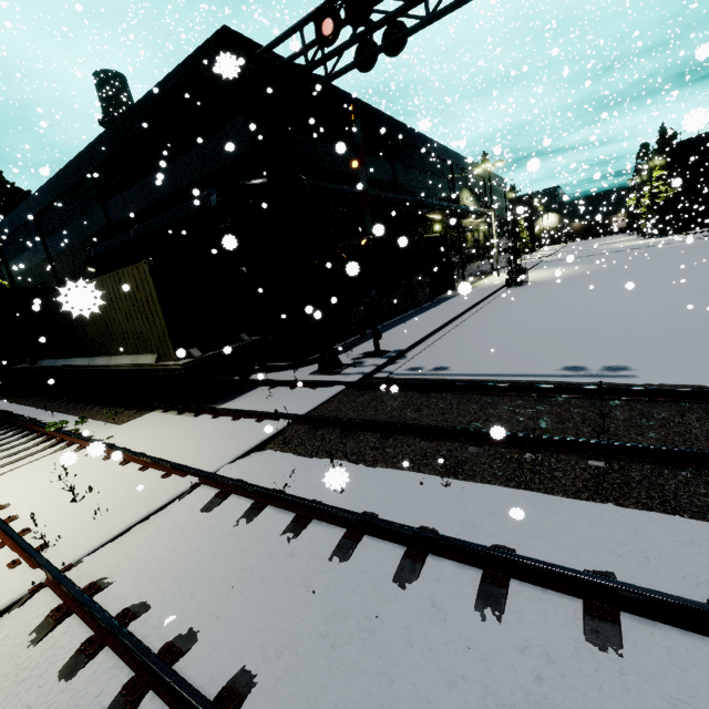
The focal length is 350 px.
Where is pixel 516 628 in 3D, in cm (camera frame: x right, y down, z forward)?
(131, 221, 286)

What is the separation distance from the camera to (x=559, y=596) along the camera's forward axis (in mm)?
3027

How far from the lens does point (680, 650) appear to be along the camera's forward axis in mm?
2496

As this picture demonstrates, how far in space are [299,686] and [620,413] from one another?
6014 millimetres

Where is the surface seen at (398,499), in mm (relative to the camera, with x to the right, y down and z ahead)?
(573, 1894, 4645)

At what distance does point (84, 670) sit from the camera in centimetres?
313

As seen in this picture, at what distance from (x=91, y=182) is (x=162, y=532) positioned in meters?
19.8

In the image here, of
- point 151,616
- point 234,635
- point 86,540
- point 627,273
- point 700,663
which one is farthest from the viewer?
point 627,273

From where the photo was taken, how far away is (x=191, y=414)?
9.55 meters

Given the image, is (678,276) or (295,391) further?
(678,276)

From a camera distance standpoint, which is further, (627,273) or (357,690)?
(627,273)

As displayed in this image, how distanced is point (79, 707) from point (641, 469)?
20.5 feet

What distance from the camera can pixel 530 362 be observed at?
945cm

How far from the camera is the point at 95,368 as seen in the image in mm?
11938

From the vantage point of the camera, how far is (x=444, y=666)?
2.68 meters

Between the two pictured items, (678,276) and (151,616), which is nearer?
(151,616)

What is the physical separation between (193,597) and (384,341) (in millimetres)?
11326

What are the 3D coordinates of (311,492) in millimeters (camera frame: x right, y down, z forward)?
(-617, 1994, 5125)

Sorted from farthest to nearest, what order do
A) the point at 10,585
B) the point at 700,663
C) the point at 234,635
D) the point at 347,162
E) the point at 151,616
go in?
the point at 347,162 > the point at 10,585 > the point at 151,616 > the point at 234,635 > the point at 700,663

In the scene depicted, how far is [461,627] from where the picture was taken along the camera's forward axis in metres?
2.93

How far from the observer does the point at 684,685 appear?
7.59ft

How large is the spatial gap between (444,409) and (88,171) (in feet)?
67.9

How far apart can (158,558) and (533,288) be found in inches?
972
